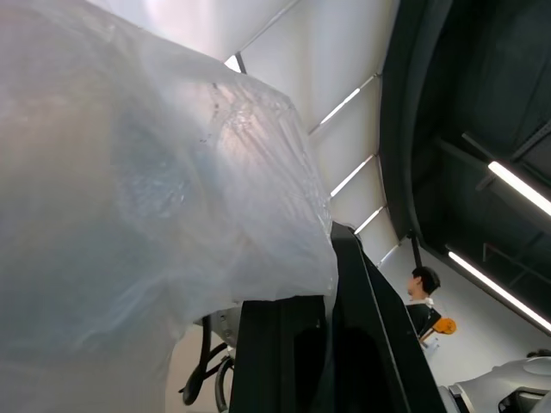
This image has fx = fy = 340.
### I'd like to know the distance between the spot at pixel (268,171) and the spot at pixel (273,298). Use inches. No need to be exact.
1 inch

### From where this photo was taken, how far away is the spot at pixel (230,129)?
[1] 1 inch [2] 2 inches [3] 3 inches [4] 5 inches
[3] 3 inches

### Work out how far the spot at pixel (252,116) is from the camera's viewpoint.
[1] 4 inches [2] 5 inches
[1] 4 inches

